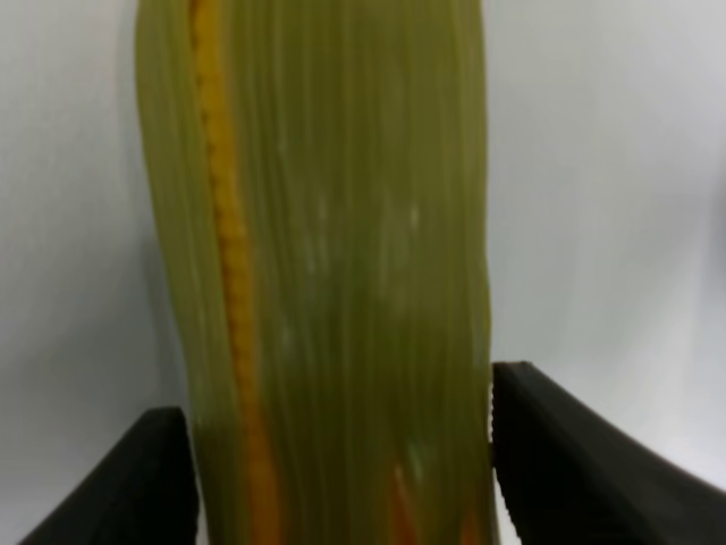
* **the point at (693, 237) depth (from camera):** 15.7 cm
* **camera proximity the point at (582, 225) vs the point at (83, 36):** the point at (83, 36)
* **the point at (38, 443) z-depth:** 12.3 cm
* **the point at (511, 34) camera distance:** 13.2 cm
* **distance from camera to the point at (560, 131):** 14.0 cm
